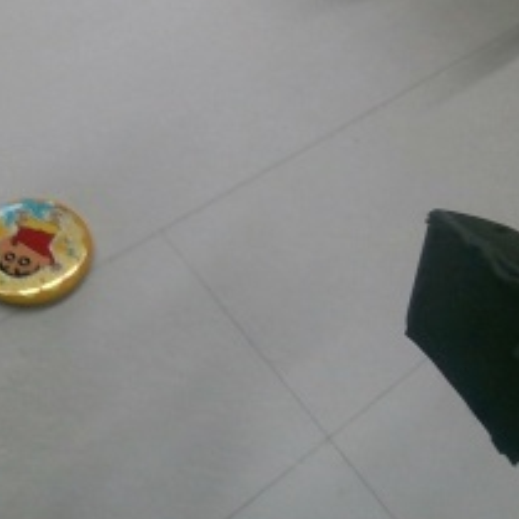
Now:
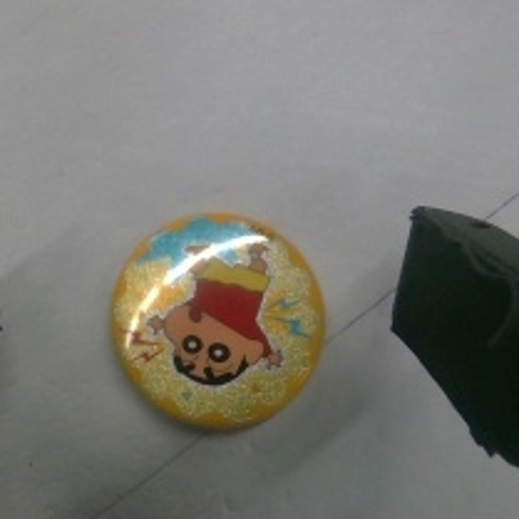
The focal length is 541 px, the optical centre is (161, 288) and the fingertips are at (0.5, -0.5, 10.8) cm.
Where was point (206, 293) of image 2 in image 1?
[23, 233]
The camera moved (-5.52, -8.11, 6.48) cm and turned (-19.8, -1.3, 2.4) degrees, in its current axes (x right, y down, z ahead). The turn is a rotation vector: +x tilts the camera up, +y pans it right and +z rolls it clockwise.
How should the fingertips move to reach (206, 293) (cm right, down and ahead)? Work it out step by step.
Same point in image 1: (23, 233)
Lens distortion: small
With the camera's turn undone = (23, 233) rotated by (19.8, 1.3, -2.4) degrees = (16, 36)
Parallax in y = 36 − 293 = -257 px
Pixels from centre = 36 − 288 = -252 px
Depth = (focal length × move down − pixels from centre × move ahead) ÷ parallax = (541 × (-8.11) − (-252) × 6.48) ÷ (-257) = (-4387.51 − (-1632.96)) ÷ (-257) = -2754.55 ÷ (-257) = 10.7 cm
Right of the camera = (x − centre x) × depth ÷ focal length = (206 − 161) × 10.7 ÷ 541 = 0.9 cm
Down from the camera = (y − centre y) × depth ÷ focal length = (293 − 288) × 10.7 ÷ 541 = 0.1 cm
Offset = (right, down, depth) − fingertips = (0.9, 0.1, 10.7) − (0.5, -0.5, 10.8) = (0.4, 0.6, -0.1) cm
Would the fingertips close on that exact spot? yes
